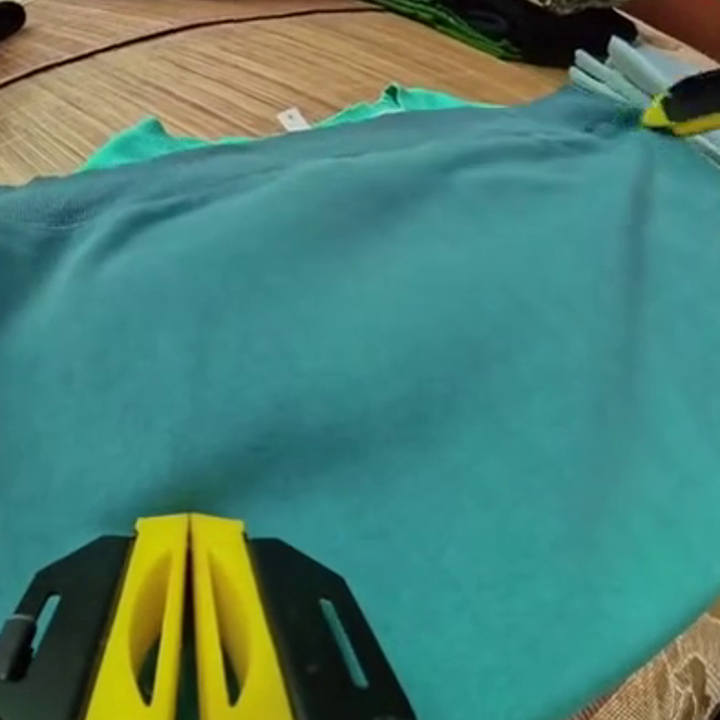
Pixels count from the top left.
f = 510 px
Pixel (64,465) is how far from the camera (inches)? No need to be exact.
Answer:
About 6 inches.
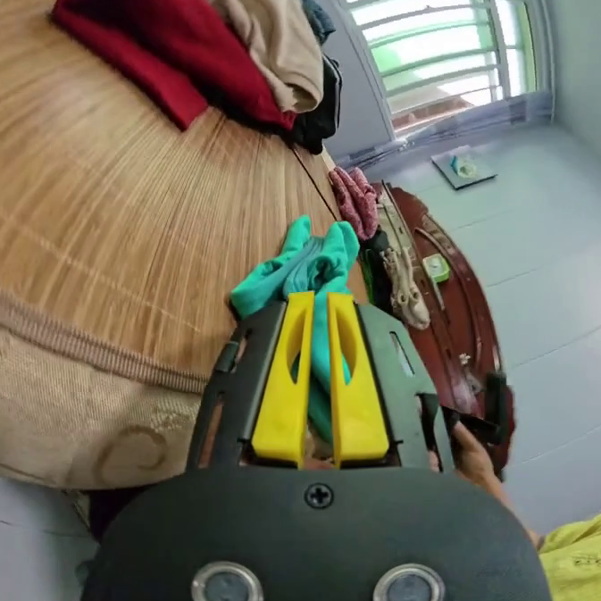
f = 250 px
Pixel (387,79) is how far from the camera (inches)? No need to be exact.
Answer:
About 69 inches.
